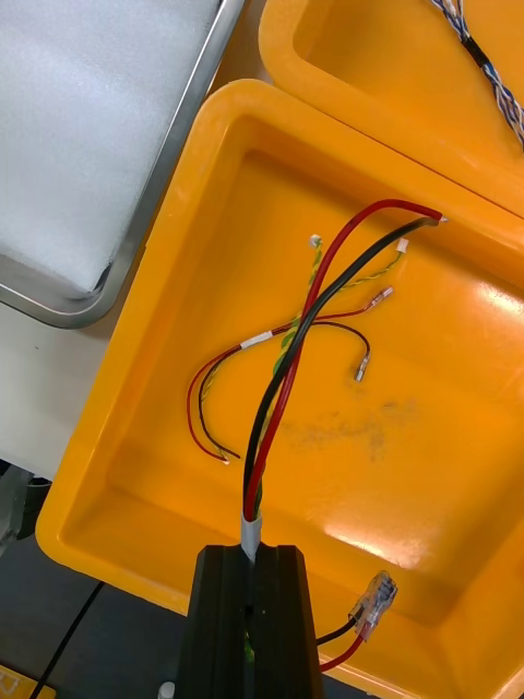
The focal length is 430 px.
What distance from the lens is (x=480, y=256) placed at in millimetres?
250

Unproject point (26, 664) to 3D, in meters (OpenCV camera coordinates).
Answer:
(-0.705, 0.985, 1.331)

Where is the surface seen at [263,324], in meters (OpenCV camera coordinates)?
(0.007, -0.016, 0.292)

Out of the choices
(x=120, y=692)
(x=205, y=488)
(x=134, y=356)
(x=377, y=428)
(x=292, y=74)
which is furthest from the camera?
(x=120, y=692)

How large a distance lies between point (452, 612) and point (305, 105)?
0.386 metres

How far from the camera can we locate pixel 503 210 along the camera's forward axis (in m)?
0.206

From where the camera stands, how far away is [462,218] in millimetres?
208

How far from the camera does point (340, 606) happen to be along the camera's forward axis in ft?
1.090

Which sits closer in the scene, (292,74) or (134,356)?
(292,74)

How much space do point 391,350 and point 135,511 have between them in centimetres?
22.1

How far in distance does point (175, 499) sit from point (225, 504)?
0.039 m

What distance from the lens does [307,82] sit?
19.4cm

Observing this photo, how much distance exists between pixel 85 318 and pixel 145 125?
4.85 inches

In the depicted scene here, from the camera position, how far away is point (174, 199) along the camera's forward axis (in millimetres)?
211

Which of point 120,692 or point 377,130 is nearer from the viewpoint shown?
point 377,130

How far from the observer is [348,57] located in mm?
246

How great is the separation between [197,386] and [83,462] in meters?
0.089

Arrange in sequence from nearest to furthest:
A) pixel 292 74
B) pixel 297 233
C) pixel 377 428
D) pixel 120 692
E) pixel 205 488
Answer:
pixel 292 74
pixel 297 233
pixel 377 428
pixel 205 488
pixel 120 692

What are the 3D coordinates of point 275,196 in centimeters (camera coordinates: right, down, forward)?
(1.4, -9.6, 26.9)

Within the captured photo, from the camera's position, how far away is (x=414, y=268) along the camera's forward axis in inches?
10.89

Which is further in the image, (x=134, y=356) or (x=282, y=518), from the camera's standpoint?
(x=282, y=518)

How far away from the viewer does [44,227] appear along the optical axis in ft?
0.916

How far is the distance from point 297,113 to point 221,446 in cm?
22.0
